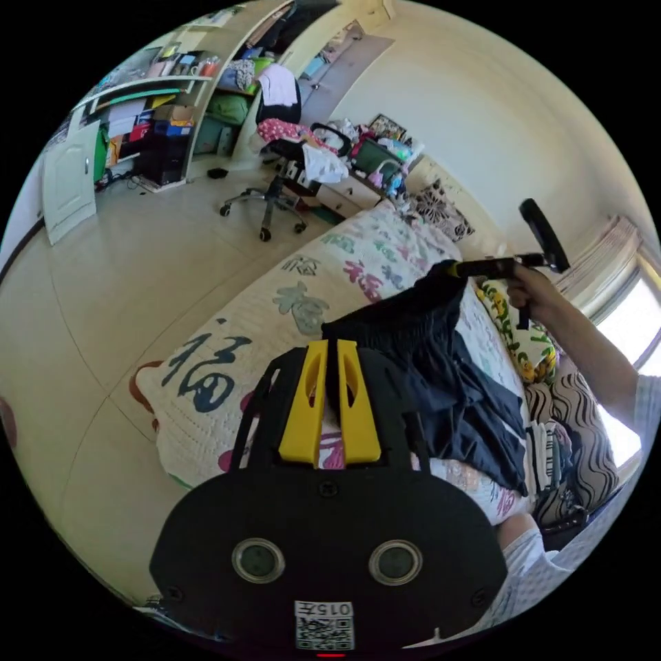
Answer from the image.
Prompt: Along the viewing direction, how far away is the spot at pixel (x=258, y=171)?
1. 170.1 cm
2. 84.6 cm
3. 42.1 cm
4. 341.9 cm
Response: 1. 170.1 cm

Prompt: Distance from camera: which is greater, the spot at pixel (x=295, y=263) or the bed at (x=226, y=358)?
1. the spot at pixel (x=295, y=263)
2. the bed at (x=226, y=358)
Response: 1. the spot at pixel (x=295, y=263)

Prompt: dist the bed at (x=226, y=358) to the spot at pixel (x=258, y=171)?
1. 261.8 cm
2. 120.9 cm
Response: 1. 261.8 cm

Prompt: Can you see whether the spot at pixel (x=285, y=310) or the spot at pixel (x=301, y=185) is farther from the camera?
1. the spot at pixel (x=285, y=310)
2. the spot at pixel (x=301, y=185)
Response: 2. the spot at pixel (x=301, y=185)

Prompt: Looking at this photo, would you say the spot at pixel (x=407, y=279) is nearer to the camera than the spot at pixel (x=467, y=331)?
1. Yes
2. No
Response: 1. Yes

